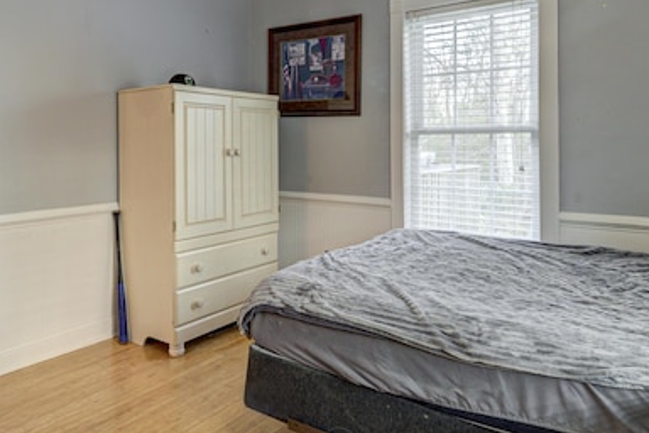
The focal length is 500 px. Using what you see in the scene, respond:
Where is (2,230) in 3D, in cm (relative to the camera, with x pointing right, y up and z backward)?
(-170, -8, -245)

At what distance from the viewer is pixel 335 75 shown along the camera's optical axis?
11.8 ft

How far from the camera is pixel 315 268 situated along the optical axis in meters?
2.11

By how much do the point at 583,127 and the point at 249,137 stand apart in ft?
6.32

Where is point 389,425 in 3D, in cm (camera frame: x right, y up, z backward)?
(19, -64, -167)

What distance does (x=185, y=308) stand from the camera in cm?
291

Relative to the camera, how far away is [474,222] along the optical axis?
126 inches

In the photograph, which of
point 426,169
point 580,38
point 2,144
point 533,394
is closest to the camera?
point 533,394

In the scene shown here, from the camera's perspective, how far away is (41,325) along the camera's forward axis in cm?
269

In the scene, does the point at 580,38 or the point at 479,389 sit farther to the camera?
the point at 580,38

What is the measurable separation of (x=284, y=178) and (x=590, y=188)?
2.02 meters

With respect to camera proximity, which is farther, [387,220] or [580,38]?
[387,220]

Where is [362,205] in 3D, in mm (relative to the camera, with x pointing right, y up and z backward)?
(246, 87, -3584)

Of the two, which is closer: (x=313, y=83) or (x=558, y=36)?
(x=558, y=36)

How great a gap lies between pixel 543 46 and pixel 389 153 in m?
1.08

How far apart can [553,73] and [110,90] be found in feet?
8.47

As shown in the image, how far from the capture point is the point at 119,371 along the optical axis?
266cm

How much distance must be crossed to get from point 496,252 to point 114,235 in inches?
86.2

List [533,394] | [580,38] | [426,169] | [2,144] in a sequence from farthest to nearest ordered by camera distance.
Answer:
[426,169] → [580,38] → [2,144] → [533,394]

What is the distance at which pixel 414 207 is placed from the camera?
339 cm

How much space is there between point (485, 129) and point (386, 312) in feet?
5.94

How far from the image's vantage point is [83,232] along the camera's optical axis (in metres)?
2.86

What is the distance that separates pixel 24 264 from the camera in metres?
2.57
